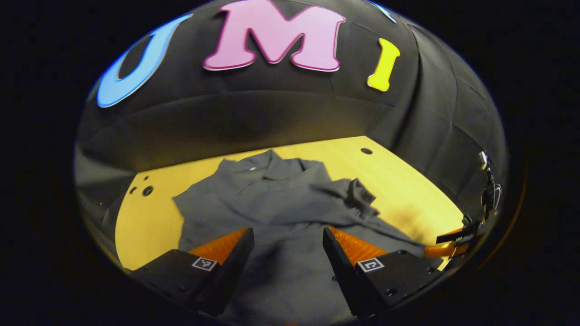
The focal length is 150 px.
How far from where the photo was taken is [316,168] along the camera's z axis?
1.370 ft

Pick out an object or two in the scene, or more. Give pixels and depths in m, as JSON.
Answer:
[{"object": "yellow wooden table", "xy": [408, 190], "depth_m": 0.350}, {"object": "grey short-sleeved shirt", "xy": [281, 213], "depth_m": 0.293}]

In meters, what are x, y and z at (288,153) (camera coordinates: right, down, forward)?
(-0.006, -0.053, 0.513)

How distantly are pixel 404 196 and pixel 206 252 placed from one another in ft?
1.582

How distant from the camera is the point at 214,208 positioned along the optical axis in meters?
0.300

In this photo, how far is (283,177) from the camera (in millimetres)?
395

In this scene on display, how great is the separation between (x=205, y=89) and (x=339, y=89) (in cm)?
38.8

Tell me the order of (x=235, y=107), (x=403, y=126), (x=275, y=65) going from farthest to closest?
(x=403, y=126) > (x=235, y=107) > (x=275, y=65)

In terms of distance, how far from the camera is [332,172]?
42.8 cm

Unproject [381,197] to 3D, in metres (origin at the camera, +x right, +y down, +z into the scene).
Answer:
(0.253, 0.096, 0.336)

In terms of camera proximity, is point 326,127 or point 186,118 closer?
point 186,118

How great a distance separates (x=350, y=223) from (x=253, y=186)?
25.3 cm

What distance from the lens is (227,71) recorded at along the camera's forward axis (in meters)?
0.245

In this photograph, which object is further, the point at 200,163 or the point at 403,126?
the point at 403,126

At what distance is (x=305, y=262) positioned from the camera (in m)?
0.194

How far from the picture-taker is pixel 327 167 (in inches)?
17.70

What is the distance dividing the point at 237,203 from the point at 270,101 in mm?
316

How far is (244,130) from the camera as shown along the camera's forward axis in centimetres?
42.4
